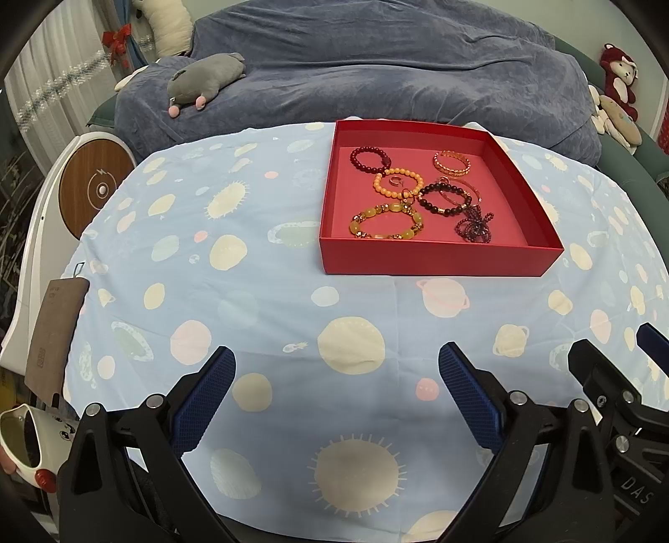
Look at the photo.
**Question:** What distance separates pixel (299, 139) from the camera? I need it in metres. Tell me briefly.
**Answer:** The distance from the camera to pixel (299, 139) is 0.395 m.

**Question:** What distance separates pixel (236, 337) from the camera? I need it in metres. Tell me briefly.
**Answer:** The distance from the camera to pixel (236, 337) is 0.210 m.

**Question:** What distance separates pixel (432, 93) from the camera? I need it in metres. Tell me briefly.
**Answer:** The distance from the camera to pixel (432, 93) is 0.686 m.

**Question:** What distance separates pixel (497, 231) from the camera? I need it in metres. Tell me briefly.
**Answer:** The distance from the camera to pixel (497, 231) is 0.256 m.

